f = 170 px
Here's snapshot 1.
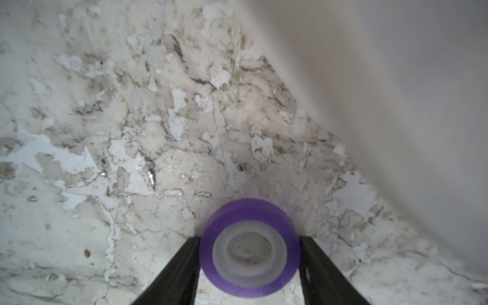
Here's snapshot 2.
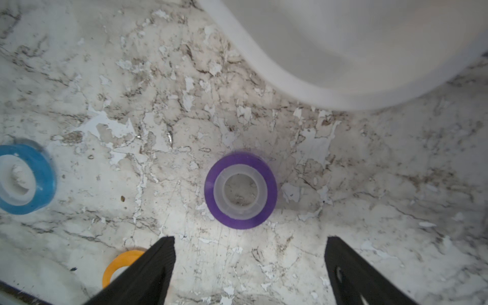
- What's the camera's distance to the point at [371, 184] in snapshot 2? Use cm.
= 12.5
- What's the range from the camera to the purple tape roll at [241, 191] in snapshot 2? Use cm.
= 13.3
